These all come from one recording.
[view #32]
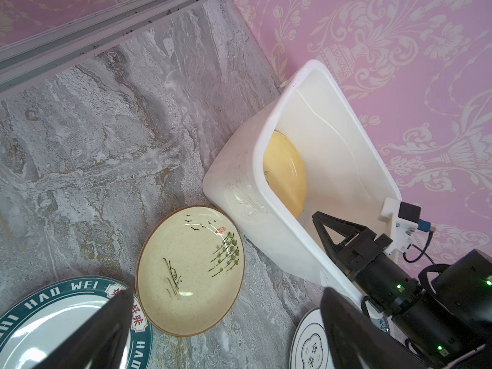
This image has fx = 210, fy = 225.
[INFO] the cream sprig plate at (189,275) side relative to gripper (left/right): Left
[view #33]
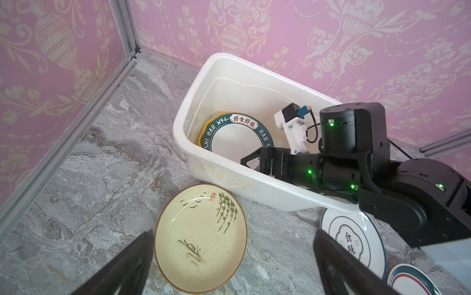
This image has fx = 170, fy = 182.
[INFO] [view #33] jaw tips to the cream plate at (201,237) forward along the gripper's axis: 16.4 centimeters
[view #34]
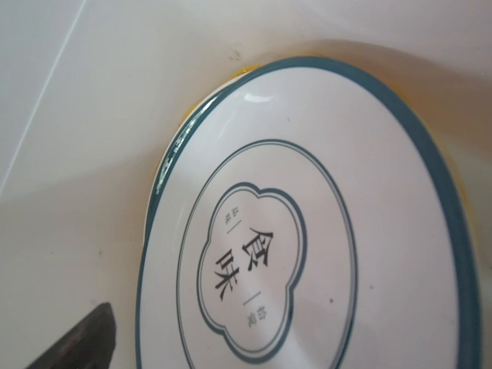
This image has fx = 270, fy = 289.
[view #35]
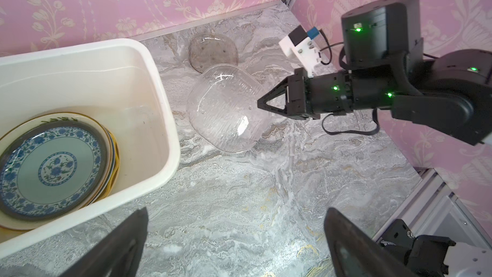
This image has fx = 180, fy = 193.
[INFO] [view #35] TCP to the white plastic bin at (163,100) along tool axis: 19.0 centimeters
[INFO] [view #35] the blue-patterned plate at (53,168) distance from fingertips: 38.6 centimeters
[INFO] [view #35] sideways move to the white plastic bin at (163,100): Left: 10.3 centimeters
